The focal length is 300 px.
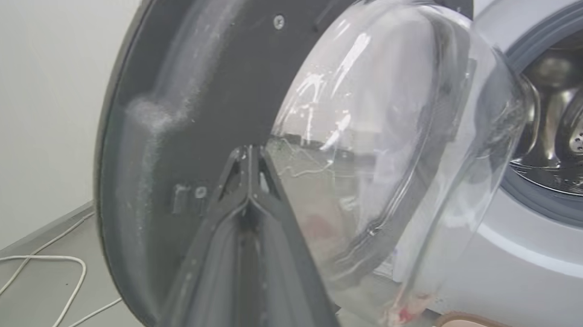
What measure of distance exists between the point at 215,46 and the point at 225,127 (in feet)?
0.132

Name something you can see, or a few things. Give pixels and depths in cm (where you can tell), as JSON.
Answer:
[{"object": "door", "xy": [209, 78], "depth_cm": 13.3}, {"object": "white cable", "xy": [35, 295]}]

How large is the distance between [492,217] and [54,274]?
0.996m

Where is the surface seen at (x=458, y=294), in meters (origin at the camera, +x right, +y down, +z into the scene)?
(0.330, 0.260, 0.641)

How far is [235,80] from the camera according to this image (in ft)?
0.469

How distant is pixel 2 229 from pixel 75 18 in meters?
0.558

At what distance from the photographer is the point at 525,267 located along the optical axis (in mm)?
553

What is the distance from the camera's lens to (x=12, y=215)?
0.659 m

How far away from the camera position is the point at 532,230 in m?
0.538

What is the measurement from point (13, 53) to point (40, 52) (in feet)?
0.182

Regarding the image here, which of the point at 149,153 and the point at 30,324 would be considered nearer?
the point at 149,153

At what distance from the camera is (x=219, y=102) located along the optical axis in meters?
0.141

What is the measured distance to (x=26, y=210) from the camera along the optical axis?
685 mm

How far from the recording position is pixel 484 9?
0.417 meters

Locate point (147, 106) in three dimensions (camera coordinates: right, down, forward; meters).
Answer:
(-0.066, -0.026, 0.127)

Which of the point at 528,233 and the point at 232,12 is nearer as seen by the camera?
the point at 232,12

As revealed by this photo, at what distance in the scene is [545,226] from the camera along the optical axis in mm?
524
